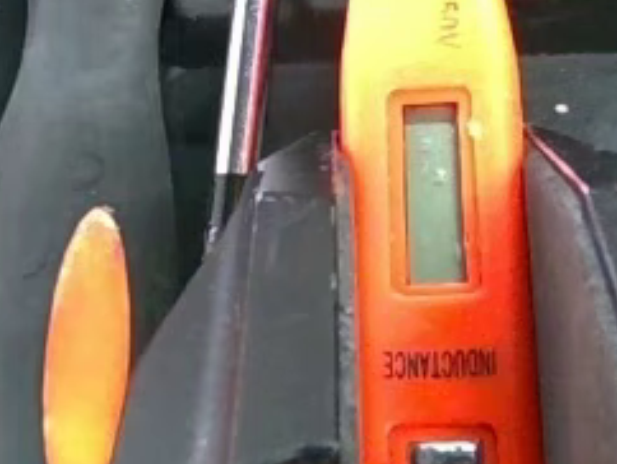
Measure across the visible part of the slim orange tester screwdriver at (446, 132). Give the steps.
Physical size ≈ 1.7 cm
Opposite edges: (342, 135), (523, 130)
Size in the image = √((523 - 342)² + (135 - 130)²) = 181 px
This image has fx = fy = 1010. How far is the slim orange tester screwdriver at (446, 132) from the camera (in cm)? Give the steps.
Depth = focal length · physical size / size in the image = 1010 · 1.7 / 181 = 9.5 cm
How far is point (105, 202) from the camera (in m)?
0.105
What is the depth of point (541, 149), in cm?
9.4
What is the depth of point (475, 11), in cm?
9.7
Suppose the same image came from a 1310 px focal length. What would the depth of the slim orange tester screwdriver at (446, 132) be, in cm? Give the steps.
Depth = focal length · physical size / size in the image = 1310 · 1.7 / 181 = 12.3 cm
